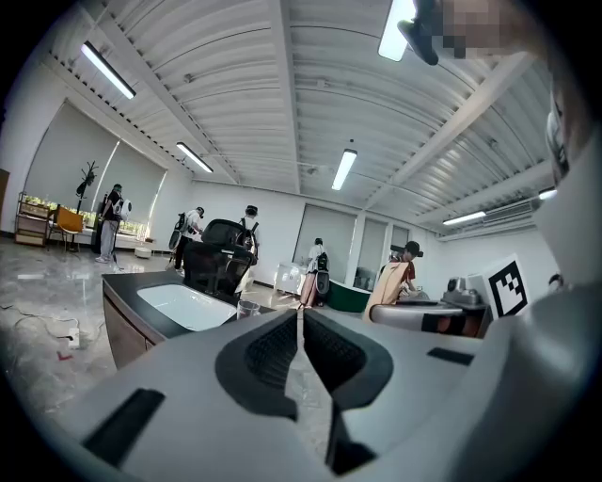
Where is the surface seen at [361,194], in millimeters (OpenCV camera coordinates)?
(1531, -1169, 3341)

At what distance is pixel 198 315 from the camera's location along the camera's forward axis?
0.454 m

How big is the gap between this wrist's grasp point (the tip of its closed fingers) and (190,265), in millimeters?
974

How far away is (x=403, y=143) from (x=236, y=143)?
2900 mm

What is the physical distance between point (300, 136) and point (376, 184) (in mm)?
1914

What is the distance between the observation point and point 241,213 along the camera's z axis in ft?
12.698

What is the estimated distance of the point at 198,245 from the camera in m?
0.764

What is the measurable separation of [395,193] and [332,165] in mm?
1631

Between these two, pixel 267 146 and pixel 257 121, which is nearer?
pixel 257 121

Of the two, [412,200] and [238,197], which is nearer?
[412,200]

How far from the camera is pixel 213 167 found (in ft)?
10.924

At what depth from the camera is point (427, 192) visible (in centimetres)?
233.4

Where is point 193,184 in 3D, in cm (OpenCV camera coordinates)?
(-357.5, -187.6, 386.6)

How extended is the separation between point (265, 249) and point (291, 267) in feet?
3.152

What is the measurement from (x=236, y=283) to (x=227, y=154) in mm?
3087

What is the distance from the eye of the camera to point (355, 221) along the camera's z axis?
3.972 meters

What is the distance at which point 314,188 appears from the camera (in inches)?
143.99

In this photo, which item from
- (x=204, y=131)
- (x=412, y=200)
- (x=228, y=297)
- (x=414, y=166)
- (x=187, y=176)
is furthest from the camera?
(x=187, y=176)

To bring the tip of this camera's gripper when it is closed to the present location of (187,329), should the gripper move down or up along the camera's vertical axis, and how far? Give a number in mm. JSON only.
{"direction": "down", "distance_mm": 235}

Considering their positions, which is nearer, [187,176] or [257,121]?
[257,121]

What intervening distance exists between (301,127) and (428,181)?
2472 millimetres

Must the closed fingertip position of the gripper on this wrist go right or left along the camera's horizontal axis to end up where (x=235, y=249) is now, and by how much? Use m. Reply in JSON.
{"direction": "left", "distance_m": 0.463}

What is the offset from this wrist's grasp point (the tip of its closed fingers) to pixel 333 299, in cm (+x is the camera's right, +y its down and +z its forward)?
(75.6, 135.4, 306.2)

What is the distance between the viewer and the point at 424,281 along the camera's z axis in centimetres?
358.8

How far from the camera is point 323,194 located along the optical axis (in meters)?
3.783

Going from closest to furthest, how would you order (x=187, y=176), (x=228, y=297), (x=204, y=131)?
(x=228, y=297) < (x=204, y=131) < (x=187, y=176)

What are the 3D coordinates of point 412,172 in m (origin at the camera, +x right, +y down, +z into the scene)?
(1.821, -1.111, 1.844)
